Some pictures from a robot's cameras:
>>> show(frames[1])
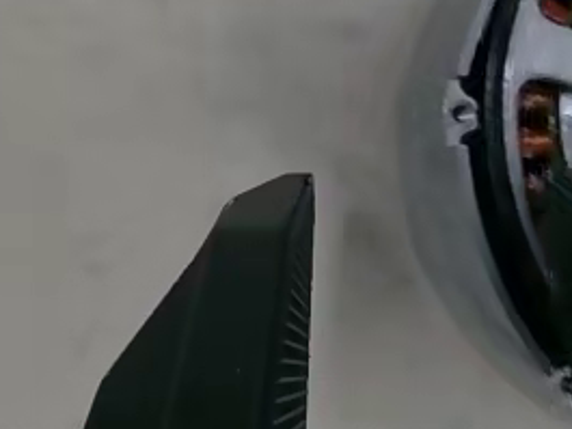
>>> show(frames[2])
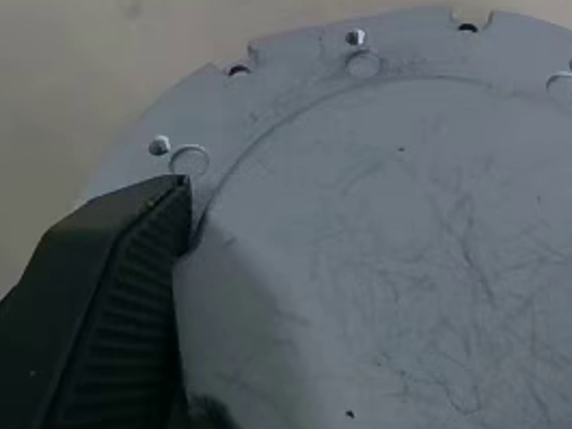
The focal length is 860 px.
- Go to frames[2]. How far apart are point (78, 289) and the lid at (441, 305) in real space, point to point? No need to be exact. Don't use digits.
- Thirty-six millimetres
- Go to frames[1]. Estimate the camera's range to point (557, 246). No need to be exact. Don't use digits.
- Ninety millimetres
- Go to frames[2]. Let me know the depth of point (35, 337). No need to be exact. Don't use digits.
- Sixty-seven millimetres
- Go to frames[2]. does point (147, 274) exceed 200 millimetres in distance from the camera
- Nope
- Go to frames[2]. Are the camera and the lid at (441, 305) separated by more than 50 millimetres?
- Yep
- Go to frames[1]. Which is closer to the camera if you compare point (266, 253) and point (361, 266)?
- Point (266, 253)
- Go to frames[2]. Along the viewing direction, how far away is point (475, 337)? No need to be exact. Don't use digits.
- Eighty-five millimetres
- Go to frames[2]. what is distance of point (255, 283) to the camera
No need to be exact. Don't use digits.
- Ninety millimetres
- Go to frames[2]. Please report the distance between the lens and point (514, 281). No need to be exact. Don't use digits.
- Eighty-eight millimetres
